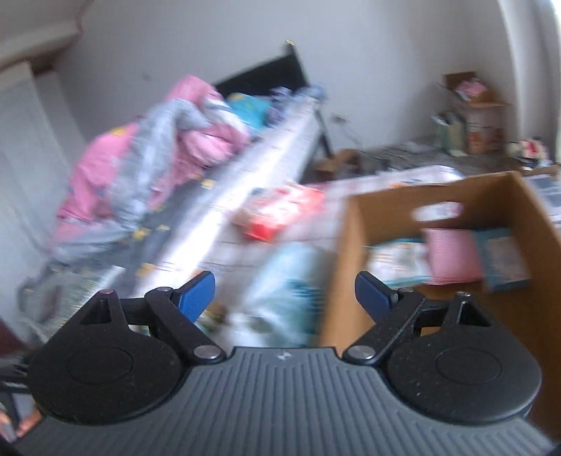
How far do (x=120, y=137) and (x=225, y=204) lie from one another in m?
0.803

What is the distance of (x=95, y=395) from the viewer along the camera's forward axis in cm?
3.4

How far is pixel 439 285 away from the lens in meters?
0.323

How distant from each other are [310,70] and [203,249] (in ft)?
5.375

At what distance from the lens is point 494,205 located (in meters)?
0.319

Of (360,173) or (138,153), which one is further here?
(360,173)

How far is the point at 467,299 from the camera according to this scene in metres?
0.073

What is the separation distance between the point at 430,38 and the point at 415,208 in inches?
67.50

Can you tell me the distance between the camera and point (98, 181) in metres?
1.045

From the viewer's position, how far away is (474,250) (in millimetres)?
313

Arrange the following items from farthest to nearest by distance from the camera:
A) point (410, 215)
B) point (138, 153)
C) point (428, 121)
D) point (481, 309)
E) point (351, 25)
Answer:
1. point (428, 121)
2. point (351, 25)
3. point (138, 153)
4. point (410, 215)
5. point (481, 309)

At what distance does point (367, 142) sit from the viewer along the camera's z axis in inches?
75.77

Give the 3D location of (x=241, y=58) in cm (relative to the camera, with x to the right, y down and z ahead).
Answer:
(-35.4, -123.6, 179.7)

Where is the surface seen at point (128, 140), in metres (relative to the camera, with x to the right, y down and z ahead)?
(-0.766, -0.360, 1.073)

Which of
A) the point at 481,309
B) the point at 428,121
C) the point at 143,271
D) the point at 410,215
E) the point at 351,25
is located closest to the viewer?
the point at 481,309

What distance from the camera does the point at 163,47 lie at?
185.5cm

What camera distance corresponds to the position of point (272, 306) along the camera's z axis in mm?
285

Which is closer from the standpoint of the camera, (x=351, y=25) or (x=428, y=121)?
(x=351, y=25)

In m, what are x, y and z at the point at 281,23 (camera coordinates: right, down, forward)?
(-0.034, -1.400, 1.552)

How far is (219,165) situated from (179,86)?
618 mm

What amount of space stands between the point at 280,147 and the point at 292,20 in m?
1.194

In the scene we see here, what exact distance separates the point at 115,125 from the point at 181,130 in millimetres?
2271
